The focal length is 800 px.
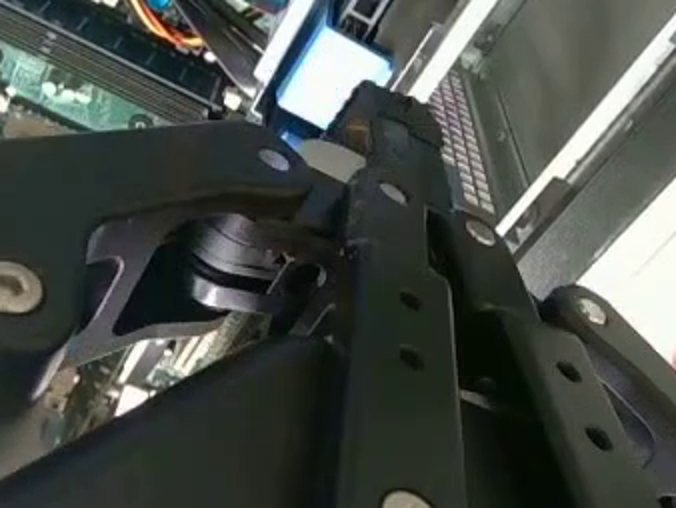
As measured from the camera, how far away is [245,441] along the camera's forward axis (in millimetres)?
74

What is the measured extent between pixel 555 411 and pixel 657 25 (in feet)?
0.563

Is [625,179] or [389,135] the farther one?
[625,179]

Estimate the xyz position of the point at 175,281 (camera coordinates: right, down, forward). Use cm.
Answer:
(-2.2, 0.4, 10.8)

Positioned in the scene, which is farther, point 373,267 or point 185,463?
point 373,267

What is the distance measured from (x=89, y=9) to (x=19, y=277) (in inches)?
11.15

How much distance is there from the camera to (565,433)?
0.085 metres

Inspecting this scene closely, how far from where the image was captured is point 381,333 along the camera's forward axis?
0.280ft

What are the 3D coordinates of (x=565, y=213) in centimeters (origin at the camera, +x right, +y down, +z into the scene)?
(6.0, -1.1, 21.1)

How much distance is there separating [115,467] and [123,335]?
3.8cm

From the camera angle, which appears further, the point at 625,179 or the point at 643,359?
the point at 625,179

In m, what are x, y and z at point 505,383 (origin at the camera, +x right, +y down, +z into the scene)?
(0.020, 0.016, 0.099)

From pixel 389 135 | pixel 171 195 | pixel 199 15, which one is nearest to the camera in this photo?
pixel 171 195

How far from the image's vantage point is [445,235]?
12.4 cm

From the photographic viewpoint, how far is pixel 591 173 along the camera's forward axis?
0.672 feet

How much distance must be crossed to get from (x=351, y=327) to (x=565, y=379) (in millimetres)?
28

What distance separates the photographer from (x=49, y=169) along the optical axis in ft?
0.287

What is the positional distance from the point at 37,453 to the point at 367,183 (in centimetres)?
6.2

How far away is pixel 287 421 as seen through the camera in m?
0.078

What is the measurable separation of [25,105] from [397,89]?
22.8 cm

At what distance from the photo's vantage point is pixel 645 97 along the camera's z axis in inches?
7.64

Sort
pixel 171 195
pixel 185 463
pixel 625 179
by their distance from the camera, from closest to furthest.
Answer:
pixel 185 463
pixel 171 195
pixel 625 179

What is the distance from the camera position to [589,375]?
0.097 meters
